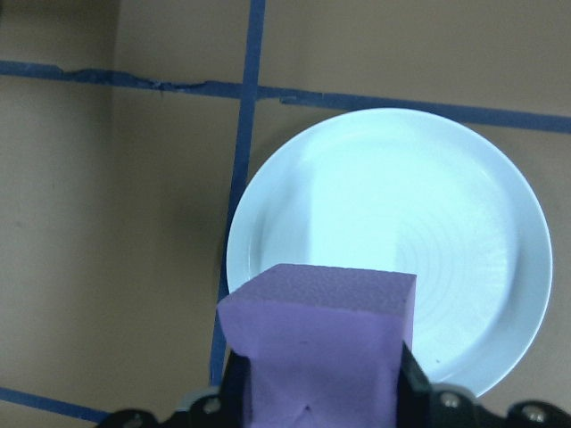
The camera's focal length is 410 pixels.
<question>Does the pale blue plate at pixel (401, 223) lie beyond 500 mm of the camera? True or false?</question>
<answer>false</answer>
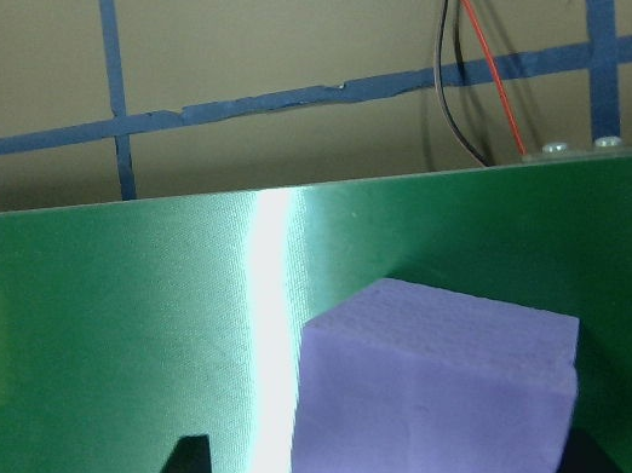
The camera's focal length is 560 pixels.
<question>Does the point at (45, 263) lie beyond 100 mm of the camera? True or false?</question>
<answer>true</answer>
